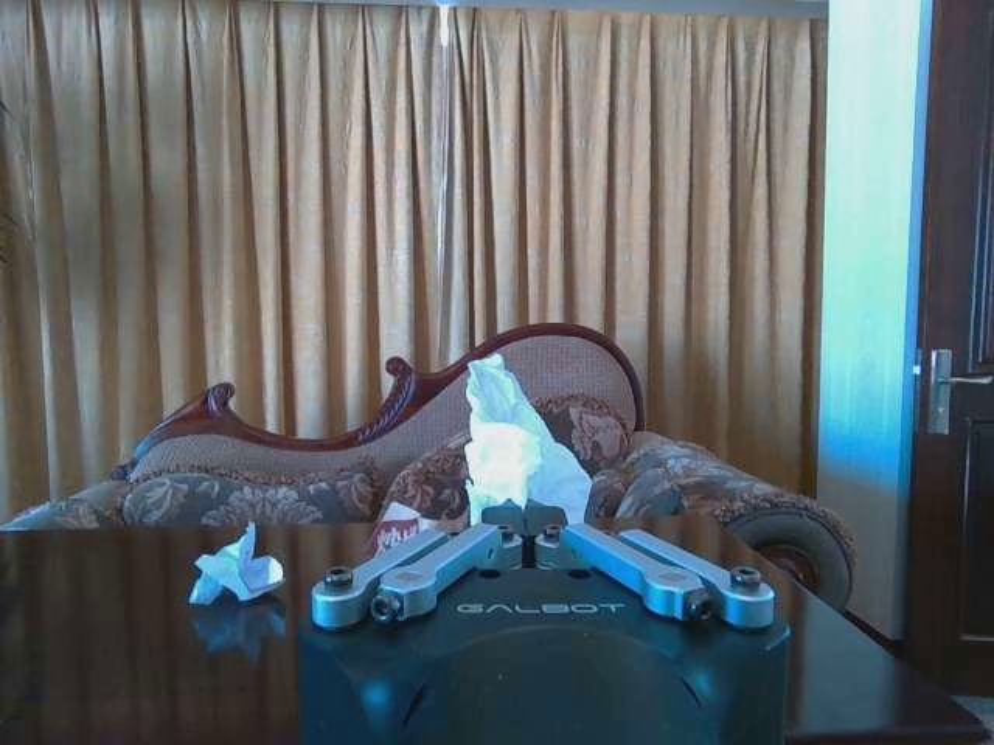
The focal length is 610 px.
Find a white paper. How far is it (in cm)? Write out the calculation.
Location: (250, 578)
Edge pixels: (216, 554), (245, 599)
Size in pixels = √((245 − 216)² + (599 − 554)²) = 54 px
True size ≈ 5.1 cm
Depth = focal length × true size / size in pixels = 610 × 5.1 / 54 = 57.6 cm
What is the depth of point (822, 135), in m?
2.563
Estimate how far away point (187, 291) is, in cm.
243.9
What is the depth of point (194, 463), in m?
1.782
